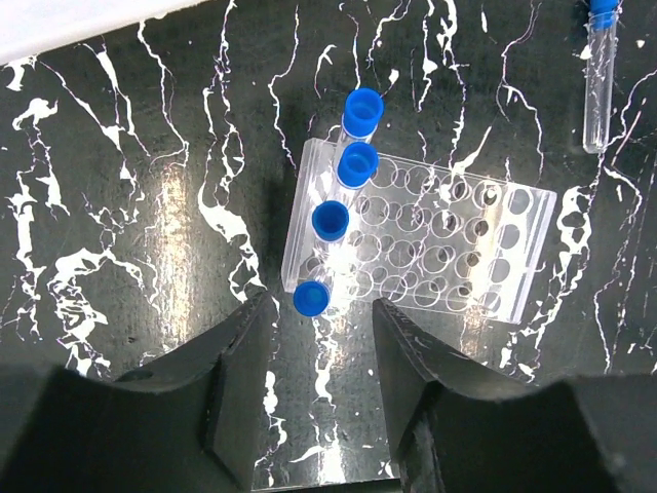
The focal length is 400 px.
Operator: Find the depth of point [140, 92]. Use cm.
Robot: 19.9 cm from the camera.
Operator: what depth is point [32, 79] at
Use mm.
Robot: The camera is 190 mm from point [32, 79].
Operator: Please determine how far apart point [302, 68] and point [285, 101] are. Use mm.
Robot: approx 19 mm
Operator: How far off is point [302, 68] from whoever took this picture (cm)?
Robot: Looks like 20.9 cm.
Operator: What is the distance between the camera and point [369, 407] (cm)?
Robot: The depth is 25.8 cm.
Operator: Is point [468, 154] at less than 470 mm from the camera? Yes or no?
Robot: yes
